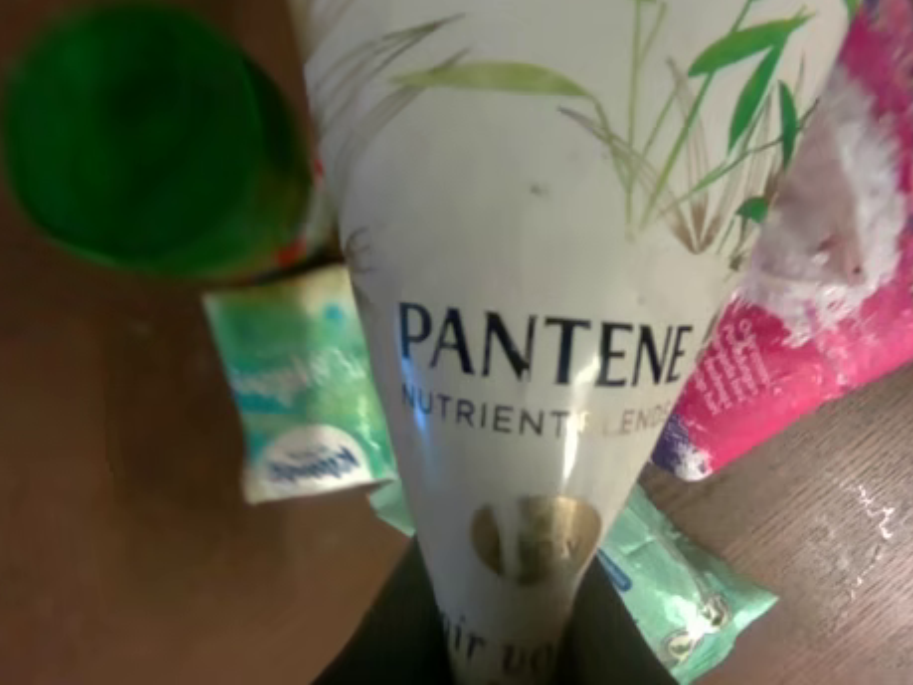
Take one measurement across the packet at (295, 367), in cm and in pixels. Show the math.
Actual size ~ 7.2 cm
Opposite edges: (277, 282), (322, 492)
Size in the image = sqrt((322 - 277)**2 + (492 - 282)**2) = 215 px
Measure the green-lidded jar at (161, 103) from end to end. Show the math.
Actual size ~ 6.3 cm
Opposite edges: (140, 270), (173, 9)
Size in the image = sqrt((173 - 140)**2 + (270 - 9)**2) = 263 px
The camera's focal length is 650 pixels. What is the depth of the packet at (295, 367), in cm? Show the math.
Depth = focal length * actual size / size in the image = 650 * 7.2 / 215 = 21.8 cm
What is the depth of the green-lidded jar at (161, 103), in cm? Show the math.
Depth = focal length * actual size / size in the image = 650 * 6.3 / 263 = 15.6 cm
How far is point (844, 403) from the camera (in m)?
0.24
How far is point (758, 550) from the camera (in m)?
0.24
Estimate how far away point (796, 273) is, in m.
0.18
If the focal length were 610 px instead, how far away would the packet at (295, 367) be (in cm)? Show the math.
Depth = focal length * actual size / size in the image = 610 * 7.2 / 215 = 20.4 cm
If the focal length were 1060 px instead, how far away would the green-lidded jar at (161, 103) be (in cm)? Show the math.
Depth = focal length * actual size / size in the image = 1060 * 6.3 / 263 = 25.4 cm
